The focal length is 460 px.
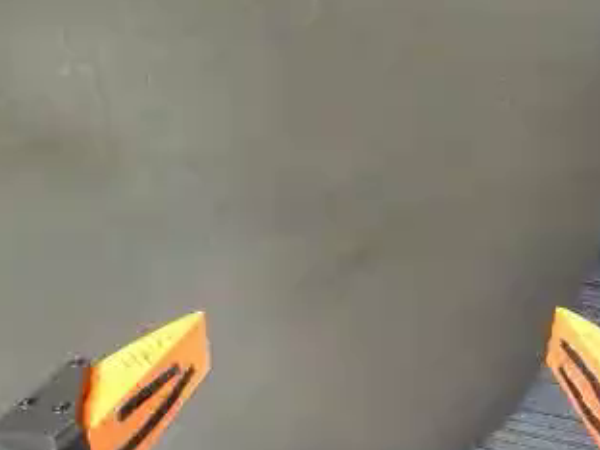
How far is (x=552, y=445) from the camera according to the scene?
0.97 meters

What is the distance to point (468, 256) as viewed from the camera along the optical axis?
0.44 metres

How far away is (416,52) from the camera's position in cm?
24.9

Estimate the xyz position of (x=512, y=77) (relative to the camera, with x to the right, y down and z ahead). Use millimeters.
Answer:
(152, -106, 309)

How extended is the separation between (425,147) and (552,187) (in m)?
0.24

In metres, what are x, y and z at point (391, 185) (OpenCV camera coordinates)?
(0.062, -0.027, 0.307)

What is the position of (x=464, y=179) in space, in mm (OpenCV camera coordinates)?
(131, -36, 352)

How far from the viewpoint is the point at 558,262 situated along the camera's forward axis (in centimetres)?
61.0

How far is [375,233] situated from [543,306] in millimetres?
511

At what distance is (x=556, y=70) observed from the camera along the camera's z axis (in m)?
0.33

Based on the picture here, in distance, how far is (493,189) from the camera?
387mm

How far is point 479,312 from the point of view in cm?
54.4

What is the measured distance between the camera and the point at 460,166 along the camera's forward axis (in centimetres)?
33.9

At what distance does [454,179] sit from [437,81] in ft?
0.32

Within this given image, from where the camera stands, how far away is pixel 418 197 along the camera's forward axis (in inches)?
13.11
